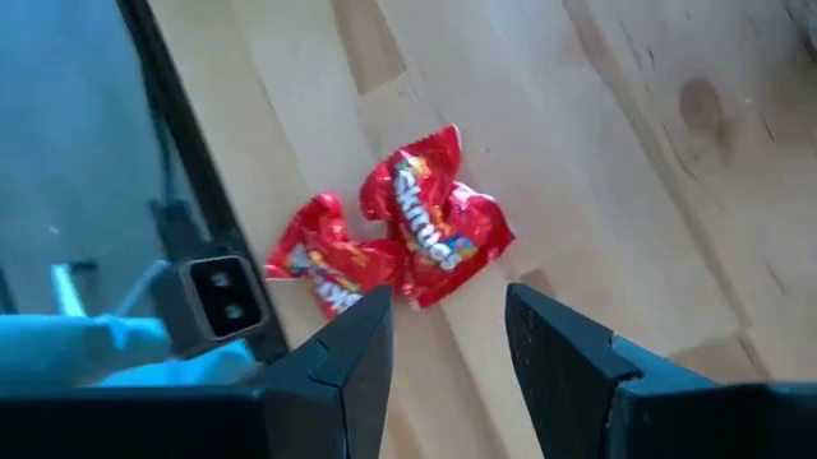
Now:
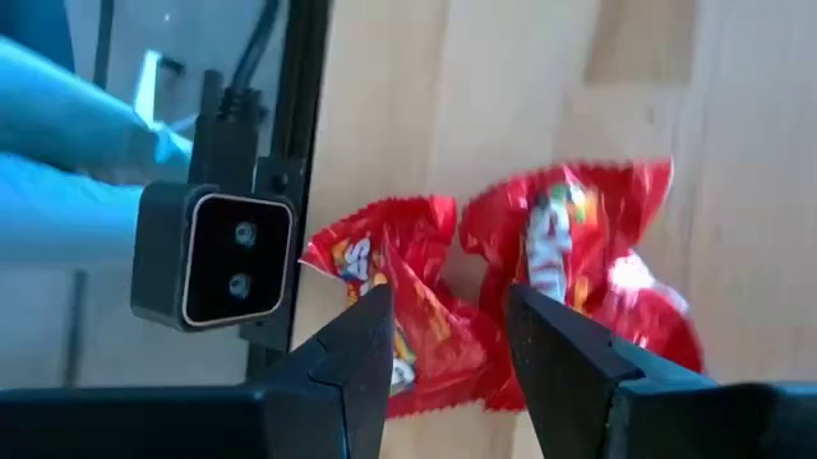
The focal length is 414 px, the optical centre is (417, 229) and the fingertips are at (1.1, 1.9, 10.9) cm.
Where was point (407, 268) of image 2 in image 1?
[329, 241]
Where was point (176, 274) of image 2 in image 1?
[194, 316]
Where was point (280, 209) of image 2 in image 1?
[234, 260]
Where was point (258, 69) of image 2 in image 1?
[178, 190]
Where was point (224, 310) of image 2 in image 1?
[232, 328]
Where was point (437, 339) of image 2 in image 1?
[362, 266]
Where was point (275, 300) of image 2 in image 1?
[260, 315]
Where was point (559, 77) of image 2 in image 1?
[347, 98]
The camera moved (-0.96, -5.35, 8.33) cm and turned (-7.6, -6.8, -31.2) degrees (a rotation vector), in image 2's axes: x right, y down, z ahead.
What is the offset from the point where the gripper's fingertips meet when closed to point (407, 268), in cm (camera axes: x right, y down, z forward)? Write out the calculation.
In image 1: (329, 241)
Lens distortion: small
Without the rotation = (329, 241) rotated by (7.6, 6.8, 31.2) degrees = (397, 155)
Shift in y = 155 - 268 = -113 px
Pixels from centre = 155 - 229 = -74 px
Depth = (focal length * move down - pixels from centre * move ahead) / shift = (414 * (-5.35) - (-74) * 8.33) / (-113) = (-2214.9 - (-616.42)) / (-113) = -1598.48 / (-113) = 14.1 cm
Right of the camera = (x - centre x) * depth / focal length = (407 - 417) * 14.1 / 414 = -0.3 cm
Down from the camera = (y - centre y) * depth / focal length = (268 - 229) * 14.1 / 414 = 1.3 cm
From the fingertips = (right, down, depth) - fingertips = (-0.3, 1.3, 14.1) - (1.1, 1.9, 10.9) = (-1.4, -0.6, 3.2) cm
If I closed now, would that point be between the fingertips? no
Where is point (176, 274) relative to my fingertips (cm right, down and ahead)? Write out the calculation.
In image 1: (194, 316)
Lens distortion: small
Without the rotation = (194, 316) rotated by (7.6, 6.8, 31.2) degrees = (254, 152)
Shift in y = 152 - 274 = -122 px
Pixels from centre = 152 - 229 = -77 px
Depth = (focal length * move down - pixels from centre * move ahead) / shift = (414 * (-5.35) - (-77) * 8.33) / (-122) = (-2214.9 - (-641.41)) / (-122) = -1573.49 / (-122) = 12.9 cm
Right of the camera = (x - centre x) * depth / focal length = (176 - 417) * 12.9 / 414 = -7.5 cm
Down from the camera = (y - centre y) * depth / focal length = (274 - 229) * 12.9 / 414 = 1.4 cm
From the fingertips = (right, down, depth) - fingertips = (-7.5, 1.4, 12.9) - (1.1, 1.9, 10.9) = (-8.6, -0.5, 2.0) cm
If I closed now, would that point be between the fingertips? no
